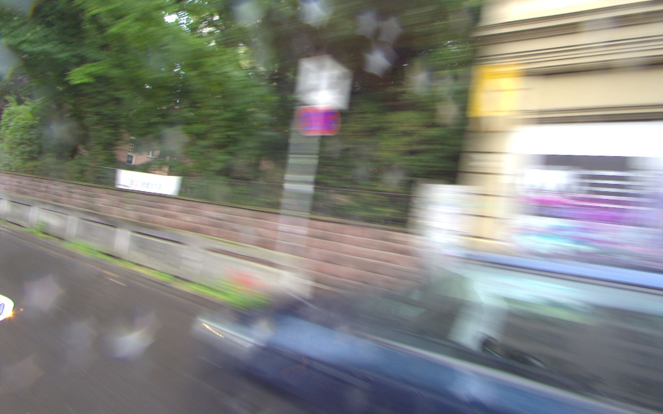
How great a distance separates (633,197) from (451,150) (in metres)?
2.60

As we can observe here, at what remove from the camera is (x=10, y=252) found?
6.69 metres

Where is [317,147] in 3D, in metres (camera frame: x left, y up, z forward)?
(0.33, 1.41, 7.26)

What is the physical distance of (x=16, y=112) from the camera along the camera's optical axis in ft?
57.0

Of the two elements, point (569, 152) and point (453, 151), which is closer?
point (569, 152)

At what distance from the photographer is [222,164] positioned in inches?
358

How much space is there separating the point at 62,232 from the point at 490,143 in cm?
935

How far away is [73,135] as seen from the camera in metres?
16.0

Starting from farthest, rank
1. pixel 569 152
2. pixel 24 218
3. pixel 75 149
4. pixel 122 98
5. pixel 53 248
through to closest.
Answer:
pixel 75 149 → pixel 122 98 → pixel 24 218 → pixel 53 248 → pixel 569 152

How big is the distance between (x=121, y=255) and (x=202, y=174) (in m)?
3.62

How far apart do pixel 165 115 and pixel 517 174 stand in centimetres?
1086

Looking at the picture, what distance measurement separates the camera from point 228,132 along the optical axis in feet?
29.7

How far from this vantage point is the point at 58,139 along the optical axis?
1382 cm

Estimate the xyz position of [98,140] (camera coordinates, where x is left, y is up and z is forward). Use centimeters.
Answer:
(816, 253, 1185)

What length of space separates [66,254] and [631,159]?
998 cm

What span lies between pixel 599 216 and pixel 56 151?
719 inches

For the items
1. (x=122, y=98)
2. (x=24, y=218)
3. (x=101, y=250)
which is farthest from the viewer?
(x=122, y=98)

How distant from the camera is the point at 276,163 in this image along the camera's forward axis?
7855mm

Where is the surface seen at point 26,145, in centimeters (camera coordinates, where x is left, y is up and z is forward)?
(1427, 315, 1585)

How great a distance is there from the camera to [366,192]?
265 inches

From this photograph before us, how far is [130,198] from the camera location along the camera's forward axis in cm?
1015

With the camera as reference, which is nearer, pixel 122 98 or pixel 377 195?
pixel 377 195
